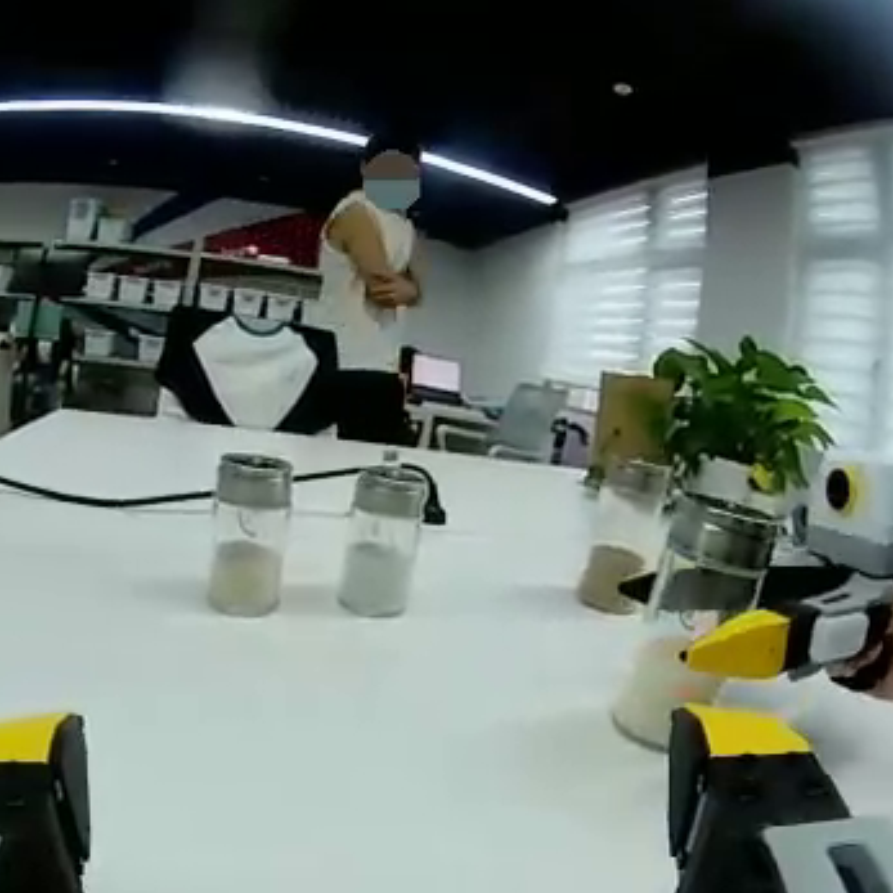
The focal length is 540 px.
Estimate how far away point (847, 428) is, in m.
1.74
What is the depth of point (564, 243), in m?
3.88
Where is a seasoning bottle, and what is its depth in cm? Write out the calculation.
Location: (253, 485)
Edge pixels: (214, 532), (286, 538)
Size in pixels = √((286 − 214)² + (538 − 532)²) = 72 px
Actual size ≈ 4.1 cm
Distance from the camera = focal length × actual size ÷ size in pixels = 540 × 4.1 ÷ 72 = 30.8 cm
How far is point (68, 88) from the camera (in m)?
2.55
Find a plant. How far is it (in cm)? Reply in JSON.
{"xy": [745, 410], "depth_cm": 78.6}
